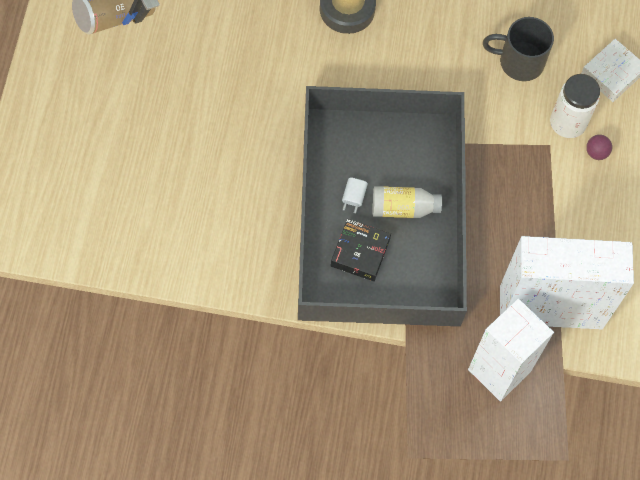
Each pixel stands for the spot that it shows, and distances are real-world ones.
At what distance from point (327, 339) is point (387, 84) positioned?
708 millimetres

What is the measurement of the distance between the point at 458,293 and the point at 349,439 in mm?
694

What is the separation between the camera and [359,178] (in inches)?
93.77

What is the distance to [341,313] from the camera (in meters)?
2.25

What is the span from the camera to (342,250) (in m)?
2.30

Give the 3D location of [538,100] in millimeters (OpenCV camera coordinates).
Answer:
(371, -237, 2451)

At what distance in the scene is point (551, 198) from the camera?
2.38 meters

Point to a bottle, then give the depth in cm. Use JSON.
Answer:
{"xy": [404, 202], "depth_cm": 231.7}

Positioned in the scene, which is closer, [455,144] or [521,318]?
[521,318]

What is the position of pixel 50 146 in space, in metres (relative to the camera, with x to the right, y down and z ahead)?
(-0.446, -0.155, 2.389)

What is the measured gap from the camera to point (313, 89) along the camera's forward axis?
236.2cm

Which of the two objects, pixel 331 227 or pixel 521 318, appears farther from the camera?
pixel 331 227

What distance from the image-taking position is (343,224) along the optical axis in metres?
2.35

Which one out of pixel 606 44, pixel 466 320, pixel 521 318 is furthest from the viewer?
pixel 606 44

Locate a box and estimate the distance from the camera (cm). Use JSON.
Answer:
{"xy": [614, 69], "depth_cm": 244.6}

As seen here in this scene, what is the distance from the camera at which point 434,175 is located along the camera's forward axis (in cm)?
238.8

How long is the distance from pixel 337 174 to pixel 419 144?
14.9cm

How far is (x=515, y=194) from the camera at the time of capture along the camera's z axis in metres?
2.38

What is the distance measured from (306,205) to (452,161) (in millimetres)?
256
